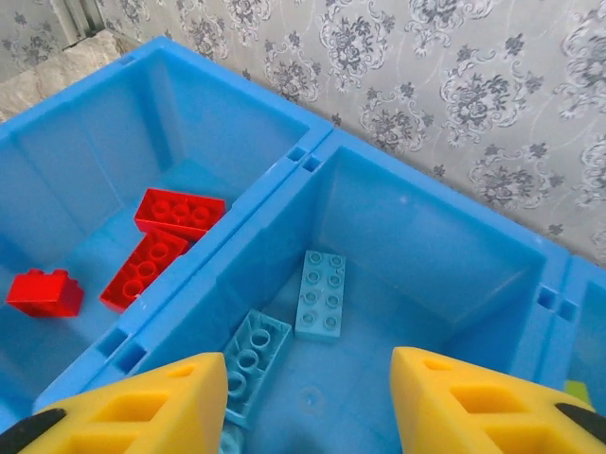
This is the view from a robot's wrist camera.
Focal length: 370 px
Which object has the greater depth, the light-blue bricks at column 320, row 293 or the spot at column 539, row 288? the light-blue bricks at column 320, row 293
Estimate how far from the lens the spot at column 334, row 369 is. Measure in mm. roughly 260 mm
How much larger is the depth of the spot at column 395, row 18 than that of the spot at column 246, row 379 (mm)? roughly 50 mm
How far away from the viewer does the spot at column 476, row 272 sit (mm)? roughly 231 mm
What depth would a depth sensor at the camera report for the spot at column 330, row 157 (mm)? roughly 223 mm
